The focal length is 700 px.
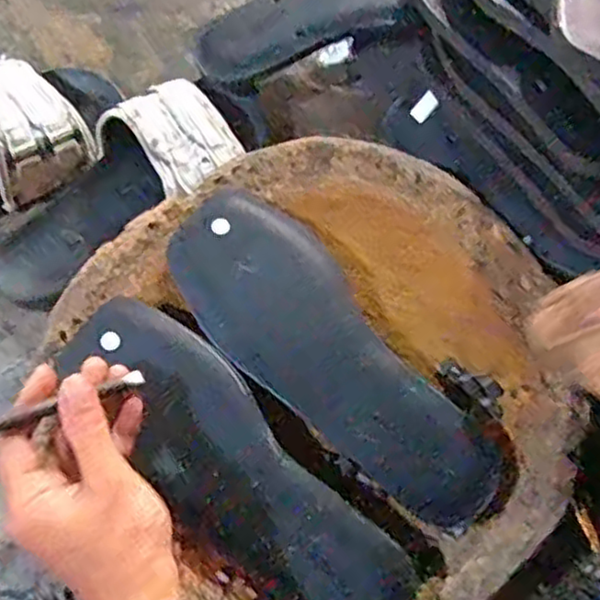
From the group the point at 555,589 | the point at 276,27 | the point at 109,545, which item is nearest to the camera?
the point at 109,545

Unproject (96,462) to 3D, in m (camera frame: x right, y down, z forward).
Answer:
(-0.108, 0.086, 0.375)

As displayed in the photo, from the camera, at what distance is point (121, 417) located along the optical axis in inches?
16.42

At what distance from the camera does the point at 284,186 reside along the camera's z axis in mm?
504

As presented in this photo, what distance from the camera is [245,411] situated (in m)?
0.45

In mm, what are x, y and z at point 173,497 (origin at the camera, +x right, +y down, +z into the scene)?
(-79, 122, 438)

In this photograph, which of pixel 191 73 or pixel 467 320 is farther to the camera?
pixel 191 73

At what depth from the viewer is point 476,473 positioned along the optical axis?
0.46 m

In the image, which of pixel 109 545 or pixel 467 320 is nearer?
pixel 109 545

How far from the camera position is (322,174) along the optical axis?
50.7 centimetres

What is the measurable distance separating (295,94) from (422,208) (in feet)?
0.65

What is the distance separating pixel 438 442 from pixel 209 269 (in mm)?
189

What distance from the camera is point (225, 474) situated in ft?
1.47

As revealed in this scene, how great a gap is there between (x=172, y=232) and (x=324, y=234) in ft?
0.35

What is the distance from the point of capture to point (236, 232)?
475mm

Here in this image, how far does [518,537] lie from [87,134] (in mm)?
437

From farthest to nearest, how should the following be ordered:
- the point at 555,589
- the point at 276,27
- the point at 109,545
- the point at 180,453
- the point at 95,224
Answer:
the point at 276,27 → the point at 95,224 → the point at 555,589 → the point at 180,453 → the point at 109,545

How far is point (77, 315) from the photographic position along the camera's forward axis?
1.560ft

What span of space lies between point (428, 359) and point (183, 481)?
179 mm

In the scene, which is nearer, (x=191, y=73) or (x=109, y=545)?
(x=109, y=545)

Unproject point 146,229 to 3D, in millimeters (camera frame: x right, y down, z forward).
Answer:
(-107, -49, 489)

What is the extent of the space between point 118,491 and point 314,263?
0.632 feet

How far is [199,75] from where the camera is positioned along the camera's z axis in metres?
0.63
